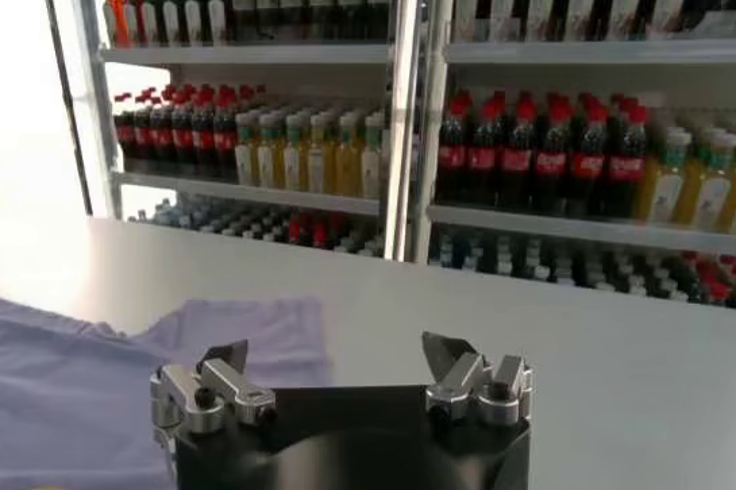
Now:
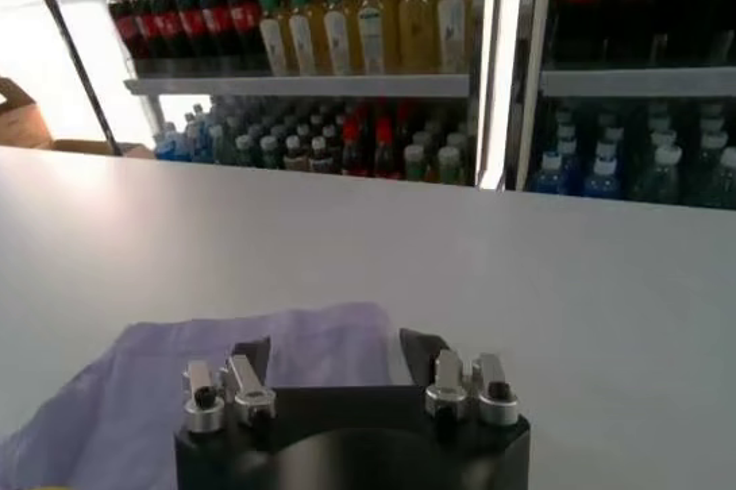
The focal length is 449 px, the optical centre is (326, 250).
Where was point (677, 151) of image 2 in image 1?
[510, 265]
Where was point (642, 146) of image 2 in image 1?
[491, 260]
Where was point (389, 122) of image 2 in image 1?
[323, 228]
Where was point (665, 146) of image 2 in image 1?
[503, 261]
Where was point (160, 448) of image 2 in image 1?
[214, 343]
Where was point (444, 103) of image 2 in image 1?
[362, 218]
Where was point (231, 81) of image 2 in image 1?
[204, 184]
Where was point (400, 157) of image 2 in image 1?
hidden
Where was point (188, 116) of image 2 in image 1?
[158, 207]
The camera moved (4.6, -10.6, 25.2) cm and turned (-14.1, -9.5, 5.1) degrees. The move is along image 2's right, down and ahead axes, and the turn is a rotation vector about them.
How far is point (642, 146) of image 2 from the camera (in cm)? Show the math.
Same point in image 1: (491, 260)
Lens distortion: small
Corrected for the turn = (491, 260) rotated by (14.1, 9.5, -5.1) degrees = (584, 124)
Disparity in x = 584 − 642 = -58 px
Pixels from centre = 584 − 326 = 258 px
Depth = (focal length × move right − pixels from centre × move ahead) ÷ disparity = (449 × 4.6 − 258 × 25.2) ÷ (-58) = (2065.4 − 6501.6) ÷ (-58) = -4436.2 ÷ (-58) = 76.5 cm
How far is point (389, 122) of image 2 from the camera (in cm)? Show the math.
Same point in image 1: (323, 228)
Lens distortion: small
Corrected for the turn = (323, 228) rotated by (14.1, 9.5, -5.1) degrees = (393, 109)
Disparity in y = 109 − 122 = -13 px
Pixels from centre = 109 − 250 = -141 px
Depth = (focal length × move down − pixels from centre × move ahead) ÷ disparity = (449 × (-10.6) − (-141) × 25.2) ÷ (-13) = (-4759.4 − (-3553.2)) ÷ (-13) = -1206.2 ÷ (-13) = 92.8 cm
